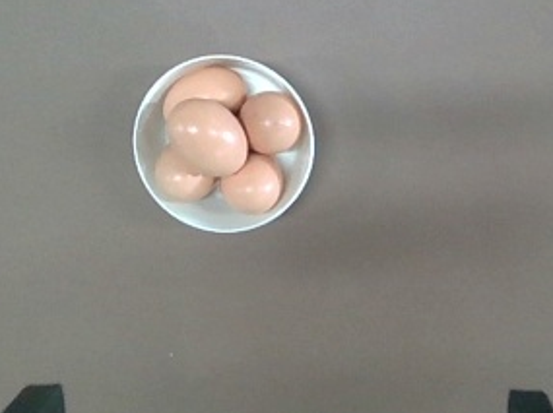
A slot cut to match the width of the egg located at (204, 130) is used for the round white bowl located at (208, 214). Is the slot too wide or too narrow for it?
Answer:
too narrow
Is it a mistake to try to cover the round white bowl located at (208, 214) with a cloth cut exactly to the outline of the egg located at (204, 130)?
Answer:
yes
